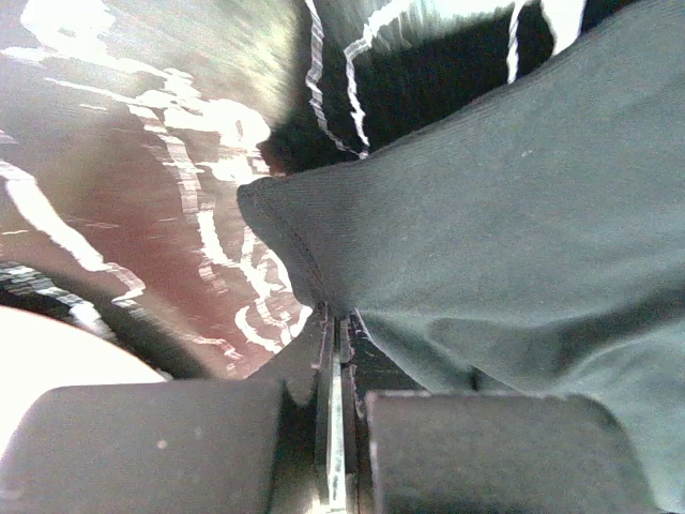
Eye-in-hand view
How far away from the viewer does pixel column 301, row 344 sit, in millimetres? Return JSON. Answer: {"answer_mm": 103}
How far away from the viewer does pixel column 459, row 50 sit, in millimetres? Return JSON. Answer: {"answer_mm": 118}
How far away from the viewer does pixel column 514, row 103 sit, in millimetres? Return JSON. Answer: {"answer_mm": 113}
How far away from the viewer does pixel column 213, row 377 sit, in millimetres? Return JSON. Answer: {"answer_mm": 246}
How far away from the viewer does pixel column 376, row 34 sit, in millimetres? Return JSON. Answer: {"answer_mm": 116}
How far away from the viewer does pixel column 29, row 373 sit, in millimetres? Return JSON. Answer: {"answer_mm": 193}
